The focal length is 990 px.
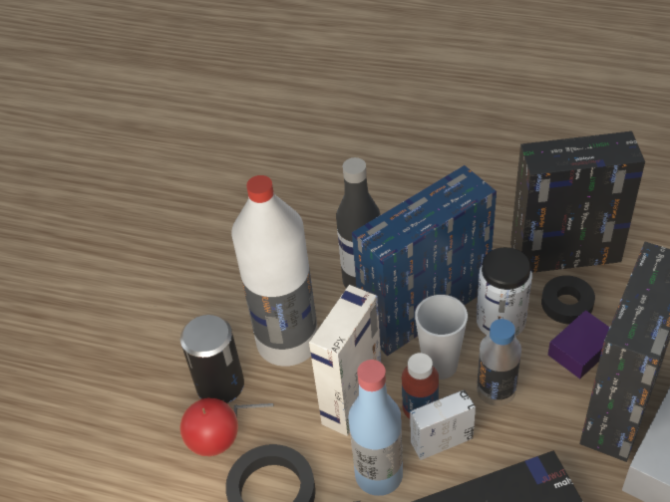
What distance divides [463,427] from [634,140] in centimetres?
43.8

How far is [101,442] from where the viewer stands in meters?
1.291

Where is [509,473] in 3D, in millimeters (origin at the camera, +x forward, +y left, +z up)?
(1184, -209, -267)

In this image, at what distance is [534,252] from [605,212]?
0.113 m

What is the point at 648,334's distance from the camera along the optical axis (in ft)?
3.522

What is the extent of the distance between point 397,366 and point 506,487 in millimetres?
239

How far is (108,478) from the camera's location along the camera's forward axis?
1256mm

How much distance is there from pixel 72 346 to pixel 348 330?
0.461 metres

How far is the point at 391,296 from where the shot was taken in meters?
1.256

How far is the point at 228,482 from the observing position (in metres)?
1.214

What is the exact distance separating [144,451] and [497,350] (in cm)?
47.2

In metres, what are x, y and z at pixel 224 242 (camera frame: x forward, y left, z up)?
(1.504, 0.168, 0.013)

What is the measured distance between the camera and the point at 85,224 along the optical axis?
154.8cm

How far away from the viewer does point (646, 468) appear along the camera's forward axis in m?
1.148

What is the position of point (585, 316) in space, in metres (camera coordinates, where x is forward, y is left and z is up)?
(1.330, -0.337, -0.088)

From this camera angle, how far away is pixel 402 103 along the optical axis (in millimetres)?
1682

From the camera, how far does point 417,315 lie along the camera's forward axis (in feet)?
4.103

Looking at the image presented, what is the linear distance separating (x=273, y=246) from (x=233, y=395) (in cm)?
25.0
